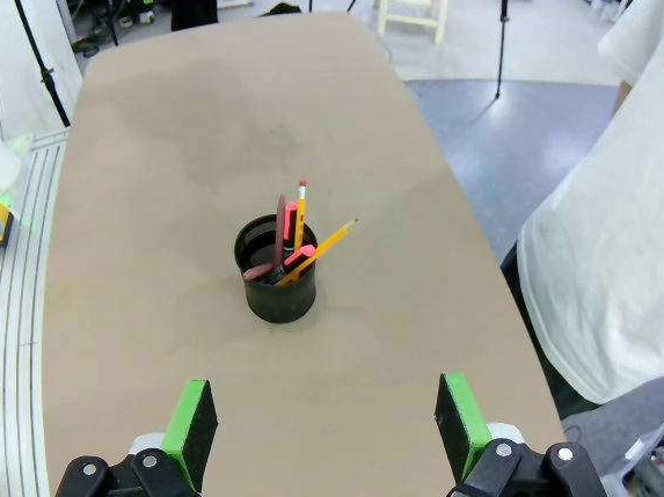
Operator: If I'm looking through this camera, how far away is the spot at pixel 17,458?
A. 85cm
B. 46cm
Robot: B. 46cm
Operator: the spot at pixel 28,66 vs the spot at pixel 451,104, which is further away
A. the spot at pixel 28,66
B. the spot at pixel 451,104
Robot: B. the spot at pixel 451,104
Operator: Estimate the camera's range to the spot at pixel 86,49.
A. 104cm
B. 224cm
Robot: B. 224cm
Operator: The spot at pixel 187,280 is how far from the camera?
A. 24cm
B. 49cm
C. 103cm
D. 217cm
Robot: B. 49cm
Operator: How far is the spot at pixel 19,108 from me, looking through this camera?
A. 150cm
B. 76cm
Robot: A. 150cm
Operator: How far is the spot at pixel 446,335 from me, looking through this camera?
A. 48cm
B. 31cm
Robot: A. 48cm
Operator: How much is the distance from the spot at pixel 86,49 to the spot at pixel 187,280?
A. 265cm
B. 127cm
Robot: A. 265cm
